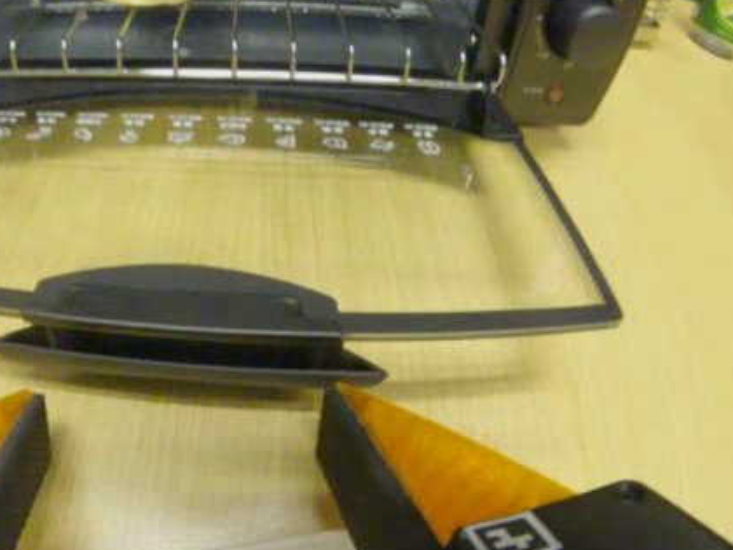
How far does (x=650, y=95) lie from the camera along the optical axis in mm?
346

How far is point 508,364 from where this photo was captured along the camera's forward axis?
0.19 m

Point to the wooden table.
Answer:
(730, 311)

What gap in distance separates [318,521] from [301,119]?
8.04 inches

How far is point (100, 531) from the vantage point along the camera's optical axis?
12.5 cm

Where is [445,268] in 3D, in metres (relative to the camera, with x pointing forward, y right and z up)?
(0.211, 0.030, 0.002)

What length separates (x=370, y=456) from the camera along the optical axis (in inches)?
4.77

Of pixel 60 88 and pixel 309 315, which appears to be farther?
pixel 60 88

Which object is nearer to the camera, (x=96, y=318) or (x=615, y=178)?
(x=96, y=318)

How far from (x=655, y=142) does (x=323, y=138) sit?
211 mm

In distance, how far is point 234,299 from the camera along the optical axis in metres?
0.14

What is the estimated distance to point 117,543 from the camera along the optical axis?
0.12m

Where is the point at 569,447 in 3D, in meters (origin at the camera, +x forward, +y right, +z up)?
(0.168, 0.071, -0.066)

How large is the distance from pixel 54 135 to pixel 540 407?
24.1 centimetres

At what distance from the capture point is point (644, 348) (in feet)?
0.66

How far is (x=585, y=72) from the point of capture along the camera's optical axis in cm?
24.2

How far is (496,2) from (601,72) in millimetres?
71

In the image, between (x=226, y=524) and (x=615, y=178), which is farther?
(x=615, y=178)
